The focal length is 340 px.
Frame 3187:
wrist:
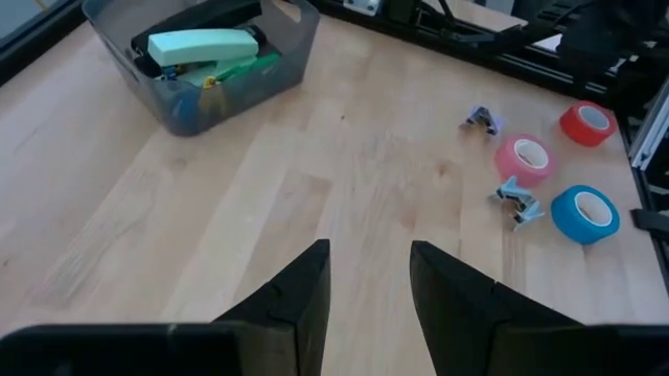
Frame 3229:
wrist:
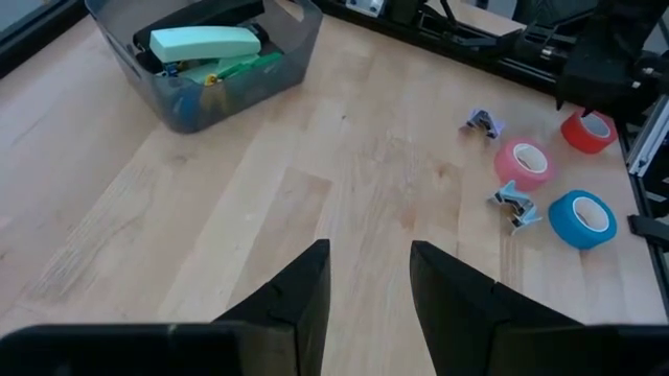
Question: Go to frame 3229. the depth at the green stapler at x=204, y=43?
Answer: 34.1 centimetres

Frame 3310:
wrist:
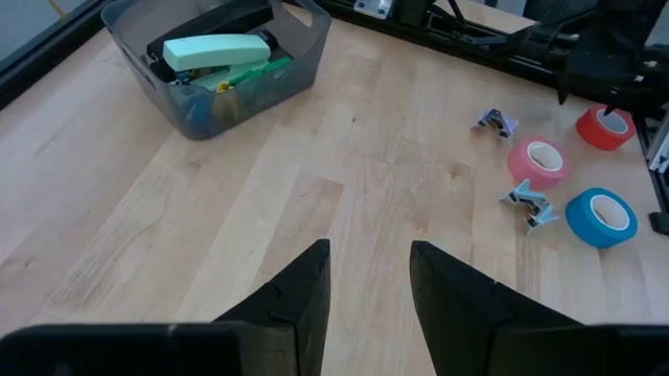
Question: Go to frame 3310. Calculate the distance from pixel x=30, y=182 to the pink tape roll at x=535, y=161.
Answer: 51.0 centimetres

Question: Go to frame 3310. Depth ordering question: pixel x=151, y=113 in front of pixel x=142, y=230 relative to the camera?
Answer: No

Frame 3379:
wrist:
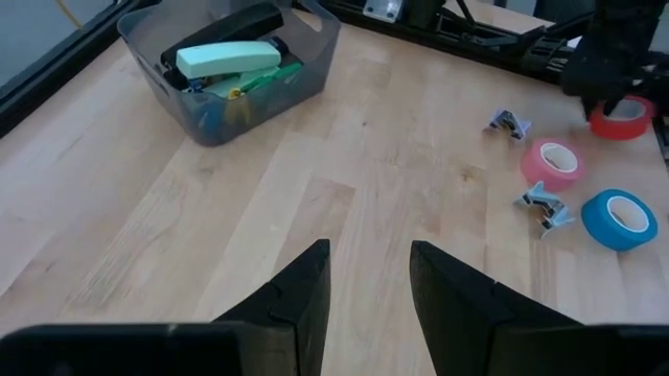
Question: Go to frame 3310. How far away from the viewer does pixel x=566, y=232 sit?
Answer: 36.4 centimetres

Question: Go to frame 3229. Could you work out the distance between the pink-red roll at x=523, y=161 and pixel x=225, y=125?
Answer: 34.2 centimetres

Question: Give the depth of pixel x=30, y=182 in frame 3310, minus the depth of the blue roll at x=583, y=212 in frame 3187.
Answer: -6.3 centimetres

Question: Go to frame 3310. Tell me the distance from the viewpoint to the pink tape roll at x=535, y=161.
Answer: 38.7 centimetres

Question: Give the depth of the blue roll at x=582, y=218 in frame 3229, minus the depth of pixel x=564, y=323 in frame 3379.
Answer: 30.6 centimetres

